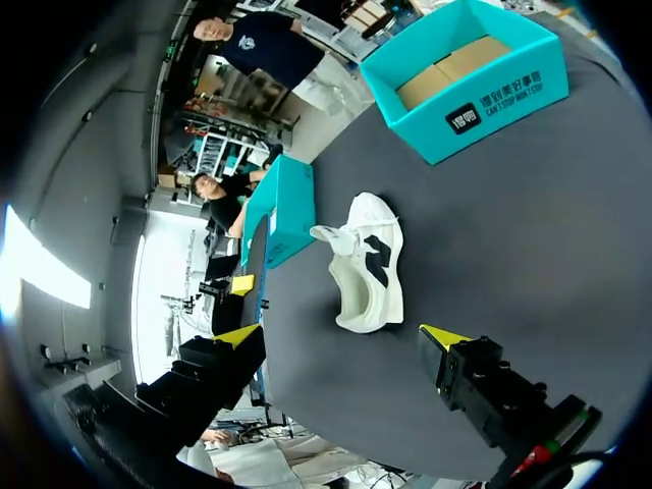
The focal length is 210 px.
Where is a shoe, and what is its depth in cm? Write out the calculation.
Location: (368, 245)
Opposite edges: (330, 272), (400, 252)
Apparent size = sqrt((400 - 330)^2 + (272 - 252)^2) = 73 px
Real size ≈ 14.0 cm
Distance = focal length * real size / apparent size = 210 * 14.0 / 73 = 40.3 cm
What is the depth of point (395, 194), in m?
0.442
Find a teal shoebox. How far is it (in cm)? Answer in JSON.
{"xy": [458, 91], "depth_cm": 20.8}
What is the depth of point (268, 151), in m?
3.113
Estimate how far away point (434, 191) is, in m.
0.369
